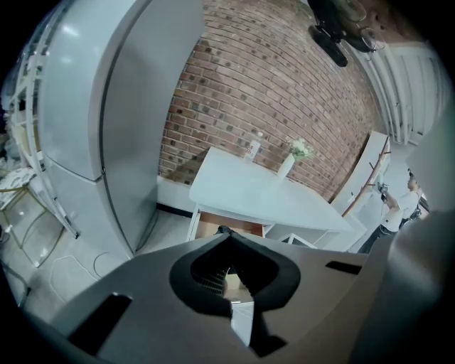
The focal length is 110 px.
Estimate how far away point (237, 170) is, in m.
0.529
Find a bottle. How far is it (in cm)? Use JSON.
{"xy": [254, 144], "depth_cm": 65.0}
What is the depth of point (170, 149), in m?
0.733
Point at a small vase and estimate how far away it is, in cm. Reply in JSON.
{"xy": [286, 166], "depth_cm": 71.6}
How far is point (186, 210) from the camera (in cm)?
98.3
